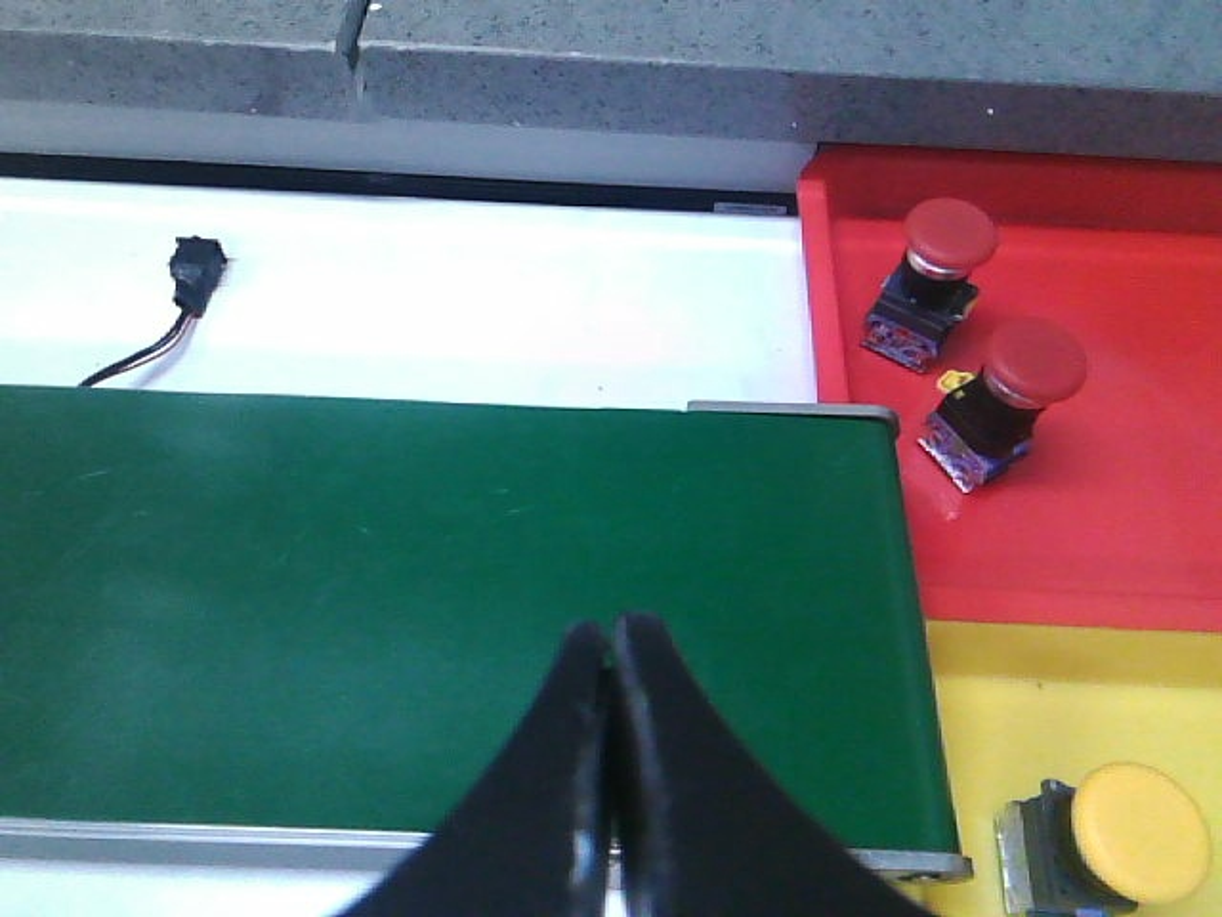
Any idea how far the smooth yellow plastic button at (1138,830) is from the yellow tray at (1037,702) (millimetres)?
about 97 mm
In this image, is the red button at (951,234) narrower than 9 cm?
yes
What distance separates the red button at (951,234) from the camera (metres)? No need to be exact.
about 0.38 m
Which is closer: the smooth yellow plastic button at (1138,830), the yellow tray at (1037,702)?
the smooth yellow plastic button
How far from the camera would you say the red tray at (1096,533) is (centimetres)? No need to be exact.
about 40 cm
